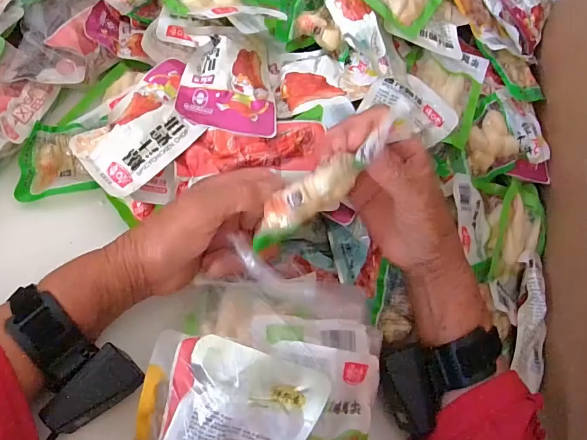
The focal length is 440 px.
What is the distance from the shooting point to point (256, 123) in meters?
0.345

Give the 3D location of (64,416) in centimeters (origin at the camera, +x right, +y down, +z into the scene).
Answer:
(-13.9, 12.3, 22.4)

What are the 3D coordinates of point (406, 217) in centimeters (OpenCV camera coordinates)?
(7.7, -0.3, 29.0)

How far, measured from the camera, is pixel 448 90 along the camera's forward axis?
1.280 ft

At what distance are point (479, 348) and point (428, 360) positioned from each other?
4.1 centimetres

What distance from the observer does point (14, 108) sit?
1.018 ft

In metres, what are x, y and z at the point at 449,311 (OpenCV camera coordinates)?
(0.118, 0.063, 0.303)

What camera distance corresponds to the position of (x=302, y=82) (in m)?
0.371

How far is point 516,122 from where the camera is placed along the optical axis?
1.303 feet

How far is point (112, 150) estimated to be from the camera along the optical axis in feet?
1.035

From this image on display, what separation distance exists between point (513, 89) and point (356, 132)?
0.242 metres

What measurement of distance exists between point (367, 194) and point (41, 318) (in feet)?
0.805

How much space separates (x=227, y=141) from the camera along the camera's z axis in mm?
342

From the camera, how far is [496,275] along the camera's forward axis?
37.4cm

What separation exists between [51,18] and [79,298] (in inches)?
11.60

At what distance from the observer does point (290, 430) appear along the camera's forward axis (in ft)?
0.727
